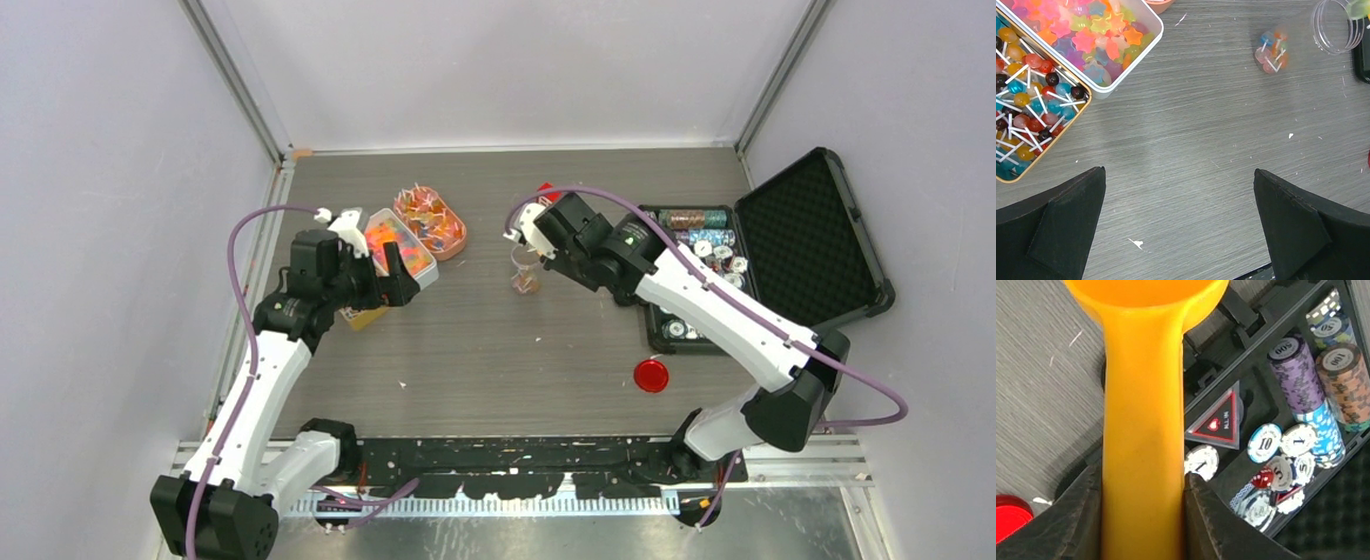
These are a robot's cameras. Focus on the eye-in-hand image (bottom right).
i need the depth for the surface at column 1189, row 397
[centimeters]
Depth: 38.0 cm.
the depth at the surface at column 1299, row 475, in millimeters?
484 mm or so.
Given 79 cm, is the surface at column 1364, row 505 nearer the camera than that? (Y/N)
Y
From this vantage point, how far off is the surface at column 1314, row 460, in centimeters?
Its depth is about 49.2 cm.
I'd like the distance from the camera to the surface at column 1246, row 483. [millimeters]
Roughly 455 mm from the viewpoint.
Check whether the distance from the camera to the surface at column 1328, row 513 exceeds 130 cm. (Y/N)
N
